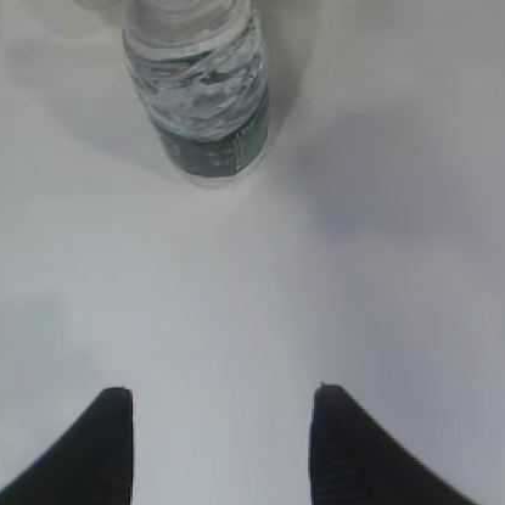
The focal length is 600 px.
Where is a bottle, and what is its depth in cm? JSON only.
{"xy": [194, 51], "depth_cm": 21.4}
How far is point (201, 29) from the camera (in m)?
0.207
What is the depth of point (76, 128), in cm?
36.2
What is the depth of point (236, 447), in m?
0.319
